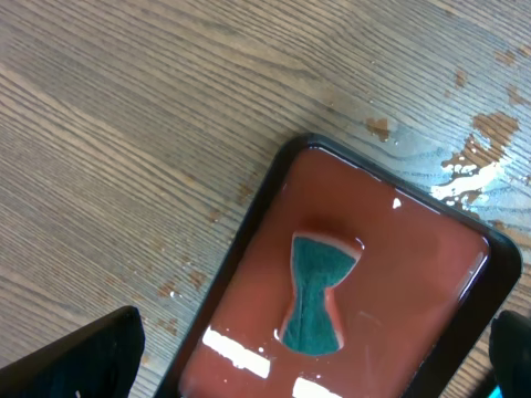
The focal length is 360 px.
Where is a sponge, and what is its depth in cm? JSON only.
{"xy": [324, 254], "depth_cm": 26.3}
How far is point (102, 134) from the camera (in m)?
0.300
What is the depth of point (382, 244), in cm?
28.7
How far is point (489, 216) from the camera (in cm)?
28.0
